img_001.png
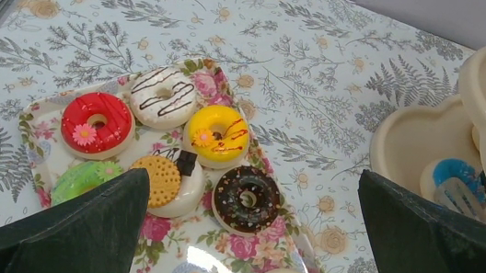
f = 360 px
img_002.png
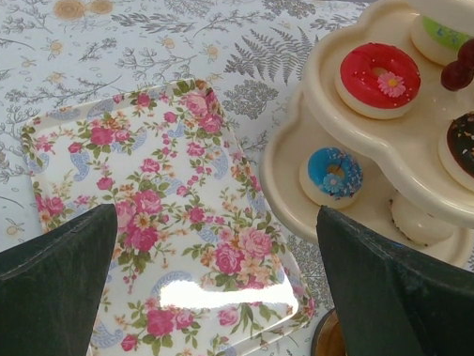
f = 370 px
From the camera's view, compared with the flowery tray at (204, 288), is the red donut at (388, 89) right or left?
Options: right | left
right
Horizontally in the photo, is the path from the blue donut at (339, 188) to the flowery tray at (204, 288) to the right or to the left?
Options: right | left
left
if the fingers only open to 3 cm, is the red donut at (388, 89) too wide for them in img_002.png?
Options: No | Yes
Yes
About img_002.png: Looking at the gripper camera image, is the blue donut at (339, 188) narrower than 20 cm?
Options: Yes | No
Yes
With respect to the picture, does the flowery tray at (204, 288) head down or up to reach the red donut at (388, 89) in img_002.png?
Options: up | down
up
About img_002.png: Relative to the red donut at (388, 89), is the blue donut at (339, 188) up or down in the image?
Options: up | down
down
